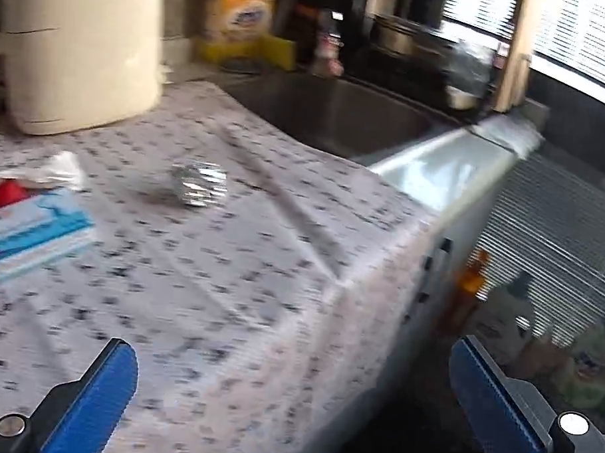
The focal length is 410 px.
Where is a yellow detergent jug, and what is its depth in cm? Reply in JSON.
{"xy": [242, 3], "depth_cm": 68.4}
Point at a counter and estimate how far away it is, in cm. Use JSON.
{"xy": [172, 309], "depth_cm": 25.6}
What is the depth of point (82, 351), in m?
0.22
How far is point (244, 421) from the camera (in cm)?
26.6
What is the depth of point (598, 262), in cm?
75.1
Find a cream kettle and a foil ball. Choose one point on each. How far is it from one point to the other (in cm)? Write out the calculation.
Cream kettle: at (79, 30), depth ≈ 36.7 cm
Foil ball: at (199, 186), depth ≈ 34.0 cm
Difference across the image ≈ 23.8 cm
Depth difference = 36.7 - 34.0 = 2.7 cm
Total distance = √(difference across the image² + depth difference²) = √(23.8² + 2.7²) = 24.0 cm
